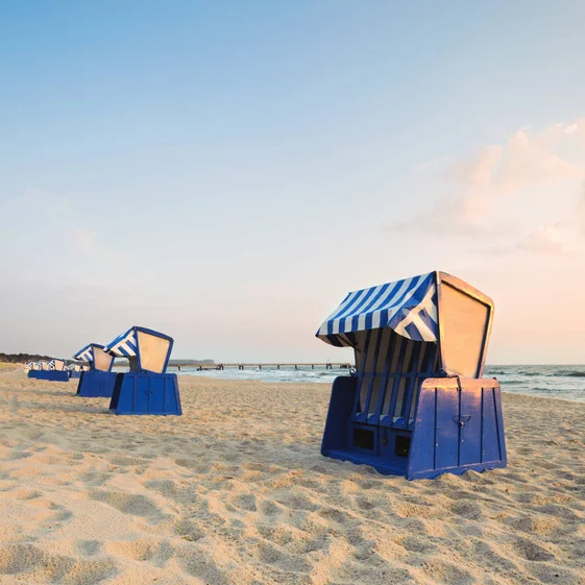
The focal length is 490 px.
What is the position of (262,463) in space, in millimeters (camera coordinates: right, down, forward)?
(-348, 1977, 5721)

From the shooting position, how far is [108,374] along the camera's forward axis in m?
16.2

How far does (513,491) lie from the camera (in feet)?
15.4

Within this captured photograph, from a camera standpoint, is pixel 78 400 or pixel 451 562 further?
pixel 78 400

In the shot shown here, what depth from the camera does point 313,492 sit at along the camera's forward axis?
453 cm

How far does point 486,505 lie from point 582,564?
3.93 feet

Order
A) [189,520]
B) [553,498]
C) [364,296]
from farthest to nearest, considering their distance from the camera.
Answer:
[364,296]
[553,498]
[189,520]

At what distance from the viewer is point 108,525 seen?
335 centimetres

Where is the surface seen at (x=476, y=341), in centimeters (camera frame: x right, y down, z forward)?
(207, 55, 554)

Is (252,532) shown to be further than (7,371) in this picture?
No

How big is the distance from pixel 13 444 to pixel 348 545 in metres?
4.76

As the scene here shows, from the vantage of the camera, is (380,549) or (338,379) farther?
(338,379)

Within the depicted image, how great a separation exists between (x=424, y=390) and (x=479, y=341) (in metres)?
1.03

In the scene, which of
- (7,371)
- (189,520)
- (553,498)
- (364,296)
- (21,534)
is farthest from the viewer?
(7,371)

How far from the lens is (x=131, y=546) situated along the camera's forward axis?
118 inches

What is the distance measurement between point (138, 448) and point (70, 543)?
364 centimetres

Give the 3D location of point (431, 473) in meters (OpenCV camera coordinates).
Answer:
(1.43, 1.87, 5.09)

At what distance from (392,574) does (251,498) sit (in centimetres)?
176

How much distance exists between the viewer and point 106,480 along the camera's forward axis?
15.1ft

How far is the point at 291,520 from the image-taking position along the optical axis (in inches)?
147

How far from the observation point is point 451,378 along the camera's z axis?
5281mm

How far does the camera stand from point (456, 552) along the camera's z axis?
10.4ft

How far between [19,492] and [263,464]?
2529 millimetres
